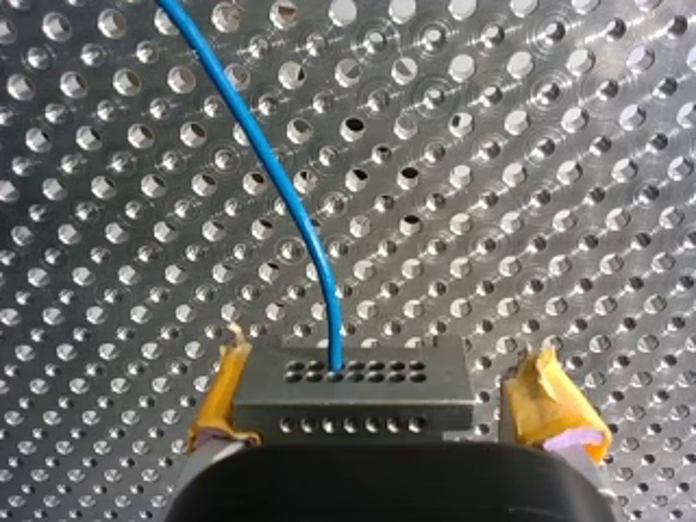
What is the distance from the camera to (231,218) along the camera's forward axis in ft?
0.872

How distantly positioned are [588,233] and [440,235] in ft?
0.190

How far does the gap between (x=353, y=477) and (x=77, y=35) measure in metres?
0.207

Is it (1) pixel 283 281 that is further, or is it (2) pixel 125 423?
(2) pixel 125 423

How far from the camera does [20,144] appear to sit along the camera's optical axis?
0.848 ft

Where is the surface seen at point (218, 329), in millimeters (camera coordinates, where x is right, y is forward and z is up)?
(-58, 295, -31)

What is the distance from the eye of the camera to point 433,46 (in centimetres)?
22.6

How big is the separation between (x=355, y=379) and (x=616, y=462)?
23.8 cm

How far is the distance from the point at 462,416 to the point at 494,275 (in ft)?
0.501

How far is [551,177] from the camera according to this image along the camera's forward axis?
244 millimetres

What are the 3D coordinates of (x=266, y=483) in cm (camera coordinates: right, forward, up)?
(-1.1, 8.6, -2.9)

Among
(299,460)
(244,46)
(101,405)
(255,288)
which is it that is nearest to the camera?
(299,460)

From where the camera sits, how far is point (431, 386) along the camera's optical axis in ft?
0.406

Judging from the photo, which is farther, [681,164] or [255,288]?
[255,288]

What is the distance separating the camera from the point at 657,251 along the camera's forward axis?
0.255 metres

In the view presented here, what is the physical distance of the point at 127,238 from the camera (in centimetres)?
27.5

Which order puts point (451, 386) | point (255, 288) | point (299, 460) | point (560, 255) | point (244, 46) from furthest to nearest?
point (255, 288) > point (560, 255) > point (244, 46) > point (451, 386) > point (299, 460)

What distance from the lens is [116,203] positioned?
26.8cm

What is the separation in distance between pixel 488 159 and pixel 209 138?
104 mm

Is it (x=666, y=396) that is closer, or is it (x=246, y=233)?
(x=246, y=233)

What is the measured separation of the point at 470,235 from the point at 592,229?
47 mm

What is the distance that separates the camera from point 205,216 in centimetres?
26.7

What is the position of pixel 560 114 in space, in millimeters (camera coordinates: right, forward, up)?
(76, 233, 52)
